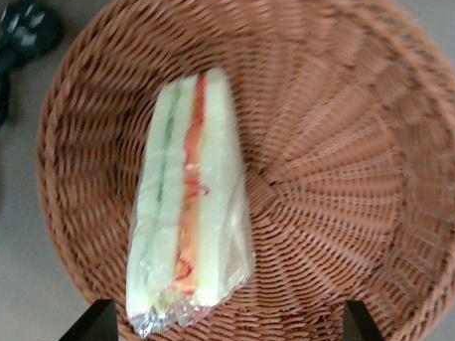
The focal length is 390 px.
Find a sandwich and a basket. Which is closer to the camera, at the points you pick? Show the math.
Sandwich: pixel (191, 202), depth ~ 21.5 cm
Basket: pixel (369, 179), depth ~ 27.0 cm
Depths: 21.5 < 27.0
Closer: sandwich
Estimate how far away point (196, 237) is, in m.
0.207
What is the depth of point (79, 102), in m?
0.260
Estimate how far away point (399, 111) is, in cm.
24.6
